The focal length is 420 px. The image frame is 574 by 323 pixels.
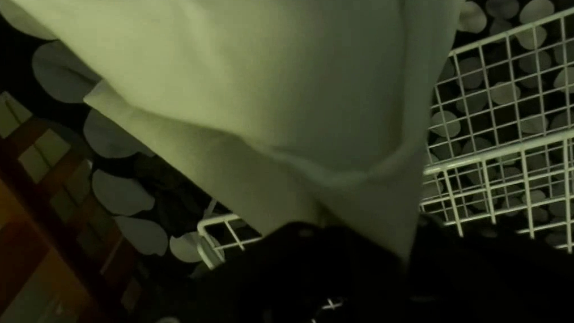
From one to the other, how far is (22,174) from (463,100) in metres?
0.731

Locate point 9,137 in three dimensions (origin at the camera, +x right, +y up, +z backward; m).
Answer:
(-0.464, 0.039, -0.698)

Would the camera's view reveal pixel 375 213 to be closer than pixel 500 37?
Yes

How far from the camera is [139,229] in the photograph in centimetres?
76.8

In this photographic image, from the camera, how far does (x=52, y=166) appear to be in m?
0.808

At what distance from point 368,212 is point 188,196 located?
24.39 inches

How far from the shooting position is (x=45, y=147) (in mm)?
788

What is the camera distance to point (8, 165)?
68.9 cm

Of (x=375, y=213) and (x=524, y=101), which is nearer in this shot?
(x=375, y=213)

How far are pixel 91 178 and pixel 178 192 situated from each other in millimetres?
148

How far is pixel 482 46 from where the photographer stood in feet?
1.949

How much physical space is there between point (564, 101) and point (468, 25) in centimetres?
19.7

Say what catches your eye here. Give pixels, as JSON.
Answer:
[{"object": "sheet", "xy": [264, 69]}]

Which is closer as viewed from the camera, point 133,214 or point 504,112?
point 504,112

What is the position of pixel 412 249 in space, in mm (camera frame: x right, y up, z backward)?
(35, -24, -116)

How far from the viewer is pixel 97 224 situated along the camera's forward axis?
2.985ft

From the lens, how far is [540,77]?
1.993 feet

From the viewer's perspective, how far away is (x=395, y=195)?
0.420 ft
